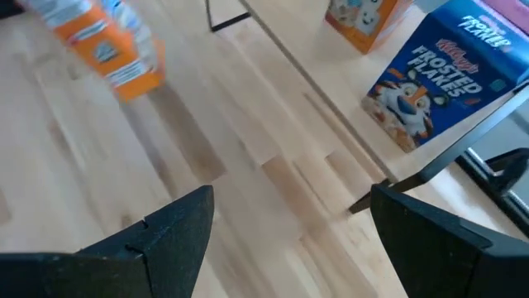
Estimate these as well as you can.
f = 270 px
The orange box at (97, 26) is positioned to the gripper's left.
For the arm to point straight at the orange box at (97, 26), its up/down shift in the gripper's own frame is 7.2 centimeters up.
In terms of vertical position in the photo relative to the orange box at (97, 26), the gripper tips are further down.
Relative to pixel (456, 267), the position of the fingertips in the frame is higher.
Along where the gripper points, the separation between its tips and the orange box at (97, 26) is 12.5 centimeters.
